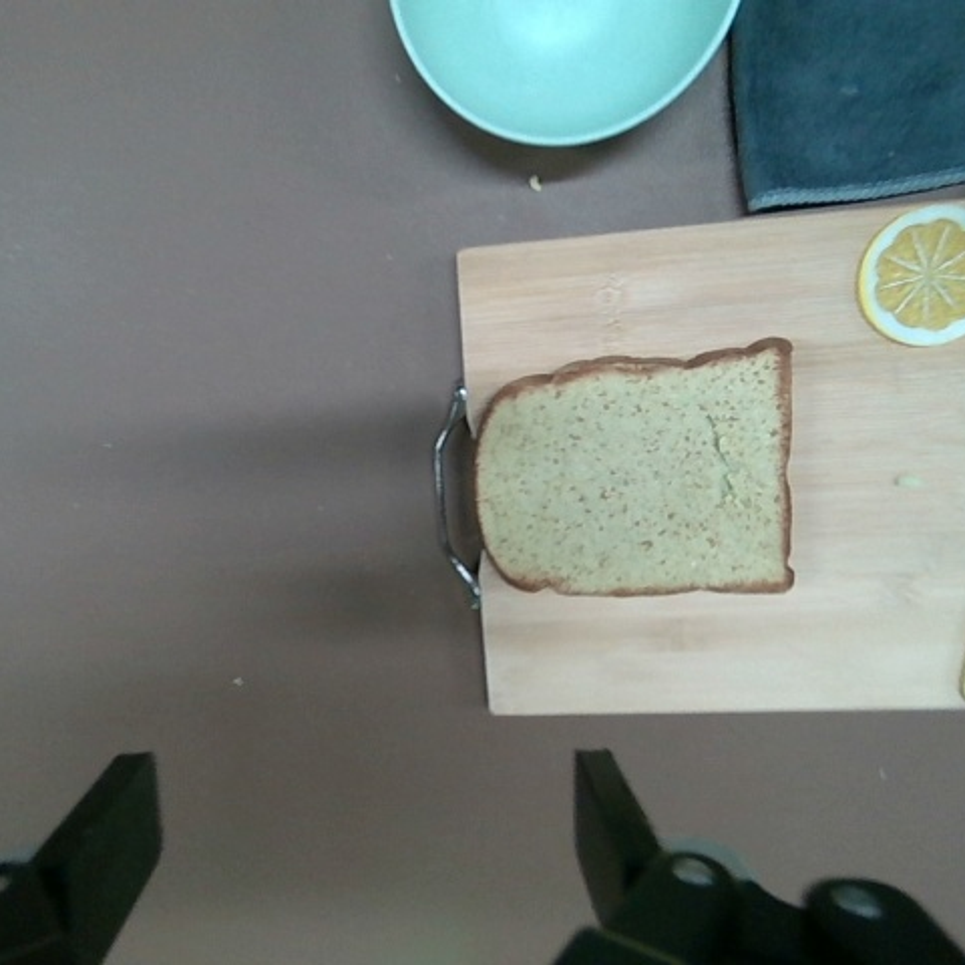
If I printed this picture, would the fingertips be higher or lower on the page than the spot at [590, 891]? higher
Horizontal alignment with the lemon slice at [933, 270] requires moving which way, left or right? right
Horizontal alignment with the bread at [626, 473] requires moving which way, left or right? right
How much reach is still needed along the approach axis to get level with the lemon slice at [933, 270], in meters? approx. 0.179 m
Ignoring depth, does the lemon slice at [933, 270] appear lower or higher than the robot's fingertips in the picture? higher
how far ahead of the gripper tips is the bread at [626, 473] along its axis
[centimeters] approx. 19.7 cm
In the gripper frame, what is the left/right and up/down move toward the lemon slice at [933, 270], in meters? 0.233 m right, then 0.132 m up
